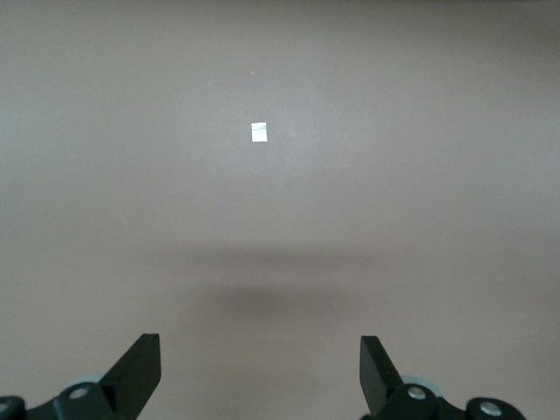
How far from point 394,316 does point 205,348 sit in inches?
12.99

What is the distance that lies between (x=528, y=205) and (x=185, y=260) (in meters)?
0.578

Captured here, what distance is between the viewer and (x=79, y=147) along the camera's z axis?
54.7 cm

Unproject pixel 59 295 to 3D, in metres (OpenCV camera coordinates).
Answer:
(-0.382, 0.139, 0.574)

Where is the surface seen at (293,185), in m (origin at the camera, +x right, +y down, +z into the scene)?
(0.018, -0.045, 0.554)

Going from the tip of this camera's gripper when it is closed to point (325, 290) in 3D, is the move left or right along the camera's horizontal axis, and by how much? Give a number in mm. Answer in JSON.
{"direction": "right", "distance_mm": 83}

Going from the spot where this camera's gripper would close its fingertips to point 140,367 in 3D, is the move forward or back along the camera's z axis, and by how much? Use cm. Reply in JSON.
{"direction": "back", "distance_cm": 3.5}

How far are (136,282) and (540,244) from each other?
0.683m

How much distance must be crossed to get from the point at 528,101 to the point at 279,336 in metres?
0.562

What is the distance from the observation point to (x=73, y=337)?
0.582 m

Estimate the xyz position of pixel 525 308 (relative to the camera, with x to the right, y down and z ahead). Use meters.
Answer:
(0.416, 0.162, 0.576)

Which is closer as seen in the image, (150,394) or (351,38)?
(150,394)

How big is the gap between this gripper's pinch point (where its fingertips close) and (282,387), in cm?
49.1

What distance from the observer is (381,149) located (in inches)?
21.57

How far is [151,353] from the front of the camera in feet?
0.461

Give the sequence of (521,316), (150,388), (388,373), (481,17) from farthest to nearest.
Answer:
1. (521,316)
2. (481,17)
3. (150,388)
4. (388,373)

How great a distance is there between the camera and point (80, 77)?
1.756 ft

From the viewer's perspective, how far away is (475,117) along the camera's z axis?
542 millimetres

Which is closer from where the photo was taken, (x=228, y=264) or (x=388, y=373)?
(x=388, y=373)

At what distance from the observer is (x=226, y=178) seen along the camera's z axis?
55.3cm

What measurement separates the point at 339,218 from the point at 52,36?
0.539 m

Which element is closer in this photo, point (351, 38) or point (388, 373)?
point (388, 373)

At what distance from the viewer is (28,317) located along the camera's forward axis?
578 millimetres

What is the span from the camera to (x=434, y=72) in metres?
0.535

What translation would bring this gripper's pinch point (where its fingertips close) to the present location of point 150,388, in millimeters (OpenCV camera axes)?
(-45, 10, -24)

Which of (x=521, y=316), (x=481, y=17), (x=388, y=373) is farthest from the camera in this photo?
(x=521, y=316)

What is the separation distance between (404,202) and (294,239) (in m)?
0.191
